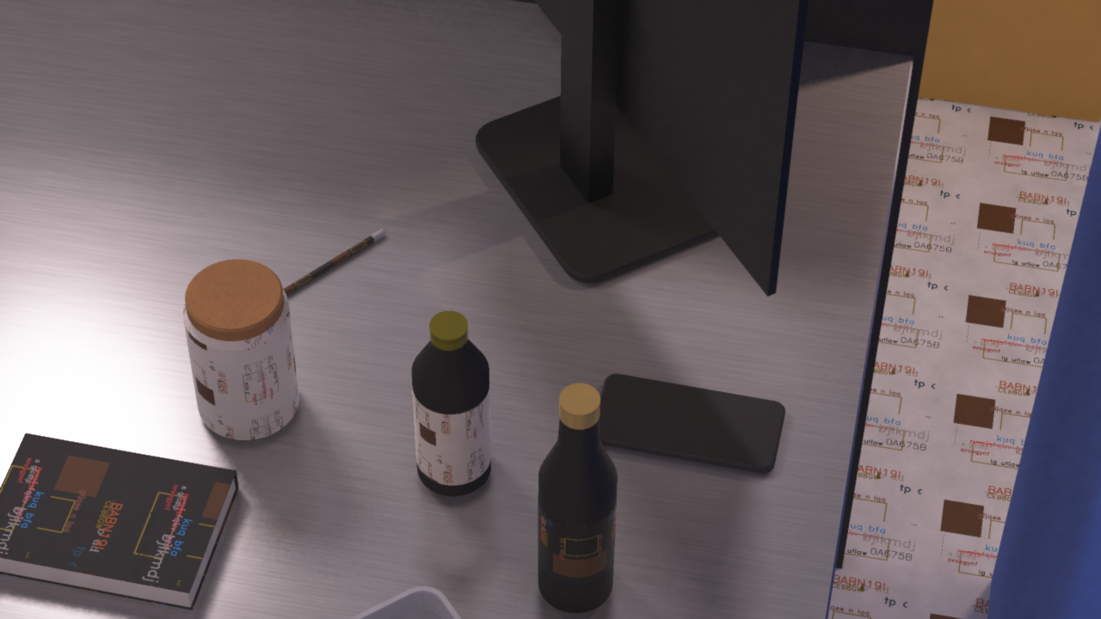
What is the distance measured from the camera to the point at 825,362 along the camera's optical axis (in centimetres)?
213.4

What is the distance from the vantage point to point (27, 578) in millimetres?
1980

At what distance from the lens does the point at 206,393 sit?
203.6 centimetres

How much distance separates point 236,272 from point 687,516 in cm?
41.6

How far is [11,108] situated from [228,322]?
1.584 feet

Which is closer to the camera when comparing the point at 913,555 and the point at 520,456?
the point at 520,456

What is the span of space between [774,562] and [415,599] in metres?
0.291

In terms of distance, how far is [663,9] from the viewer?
2.005m

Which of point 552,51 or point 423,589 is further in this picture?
point 552,51

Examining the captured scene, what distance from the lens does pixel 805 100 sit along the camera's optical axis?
2348mm

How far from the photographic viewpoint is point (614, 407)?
2090 mm

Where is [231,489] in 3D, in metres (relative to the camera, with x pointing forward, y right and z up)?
(2.029, -0.260, -0.147)

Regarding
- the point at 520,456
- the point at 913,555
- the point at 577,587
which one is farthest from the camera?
the point at 913,555

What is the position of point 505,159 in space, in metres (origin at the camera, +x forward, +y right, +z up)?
(2.280, -0.041, 0.138)

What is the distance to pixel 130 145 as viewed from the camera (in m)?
2.303

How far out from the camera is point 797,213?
2250 mm

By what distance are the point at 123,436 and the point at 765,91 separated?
616 millimetres
